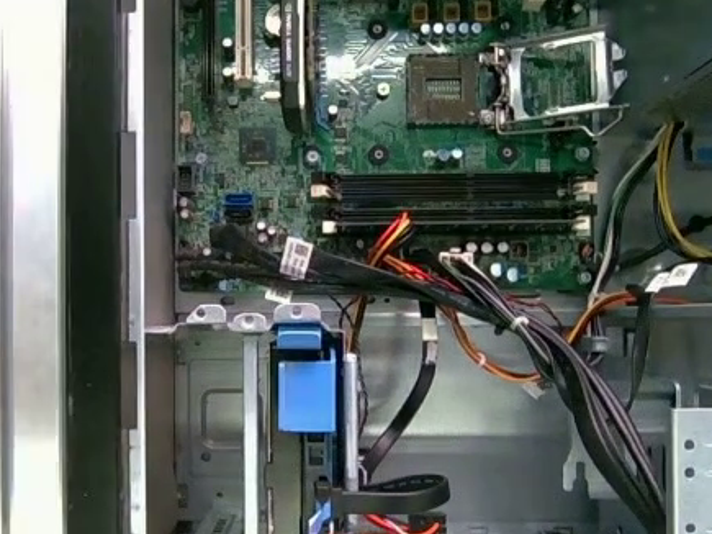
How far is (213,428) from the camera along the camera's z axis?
384 millimetres

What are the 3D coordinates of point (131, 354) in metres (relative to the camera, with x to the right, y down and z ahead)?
(-0.080, 0.031, 0.225)

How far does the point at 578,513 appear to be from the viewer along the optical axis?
1.305ft

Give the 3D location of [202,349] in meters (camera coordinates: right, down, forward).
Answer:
(-0.094, 0.050, 0.387)

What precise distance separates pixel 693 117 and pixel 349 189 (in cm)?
19.1

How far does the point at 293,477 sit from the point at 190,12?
28.5cm

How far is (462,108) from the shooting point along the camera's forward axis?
393 mm

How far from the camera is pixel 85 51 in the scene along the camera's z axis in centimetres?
22.7

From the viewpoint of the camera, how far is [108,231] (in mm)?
223

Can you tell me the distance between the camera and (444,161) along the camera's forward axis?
0.390 metres

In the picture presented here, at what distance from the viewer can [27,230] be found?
390 millimetres

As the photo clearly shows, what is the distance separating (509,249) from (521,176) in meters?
0.043

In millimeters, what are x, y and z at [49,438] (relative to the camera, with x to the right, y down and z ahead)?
(-190, 106, 380)

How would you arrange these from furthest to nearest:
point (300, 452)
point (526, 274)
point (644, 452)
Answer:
point (526, 274) > point (644, 452) > point (300, 452)

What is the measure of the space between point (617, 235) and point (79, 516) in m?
0.322

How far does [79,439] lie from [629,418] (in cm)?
23.6

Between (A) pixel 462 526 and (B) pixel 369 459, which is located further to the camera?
(A) pixel 462 526

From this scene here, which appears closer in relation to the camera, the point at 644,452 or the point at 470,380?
the point at 644,452

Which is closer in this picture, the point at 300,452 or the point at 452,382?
the point at 300,452

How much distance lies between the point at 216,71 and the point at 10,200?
6.03 inches

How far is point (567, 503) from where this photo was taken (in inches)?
15.67

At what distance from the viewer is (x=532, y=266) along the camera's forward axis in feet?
1.279

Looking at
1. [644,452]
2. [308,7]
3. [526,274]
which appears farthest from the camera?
[526,274]
